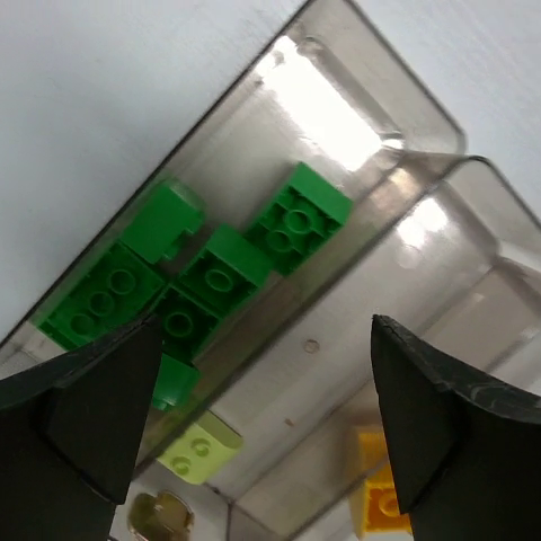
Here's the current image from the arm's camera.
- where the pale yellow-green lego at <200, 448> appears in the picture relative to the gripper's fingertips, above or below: below
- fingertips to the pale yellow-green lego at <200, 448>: 4.9 in
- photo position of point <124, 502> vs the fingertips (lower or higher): lower
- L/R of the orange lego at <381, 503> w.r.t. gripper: right
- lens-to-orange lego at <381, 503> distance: 9.0 in
